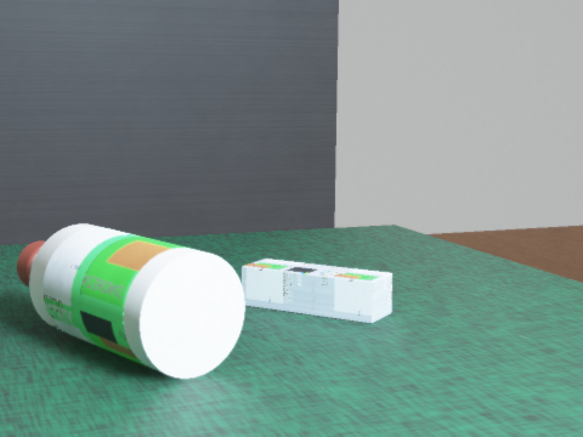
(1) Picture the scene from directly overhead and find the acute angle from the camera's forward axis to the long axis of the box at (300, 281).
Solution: approximately 61°
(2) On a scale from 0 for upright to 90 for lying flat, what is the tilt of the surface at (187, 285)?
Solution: approximately 0°
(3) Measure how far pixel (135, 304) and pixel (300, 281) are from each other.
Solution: approximately 171 mm
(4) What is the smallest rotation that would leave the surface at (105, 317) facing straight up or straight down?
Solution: approximately 85°
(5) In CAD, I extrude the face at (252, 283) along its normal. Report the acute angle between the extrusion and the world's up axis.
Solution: approximately 90°
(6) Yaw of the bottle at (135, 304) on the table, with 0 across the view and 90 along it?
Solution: approximately 49°
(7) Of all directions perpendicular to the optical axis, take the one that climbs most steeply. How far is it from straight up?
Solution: approximately 8°
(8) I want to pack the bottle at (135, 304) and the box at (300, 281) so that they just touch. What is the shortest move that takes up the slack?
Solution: approximately 82 mm
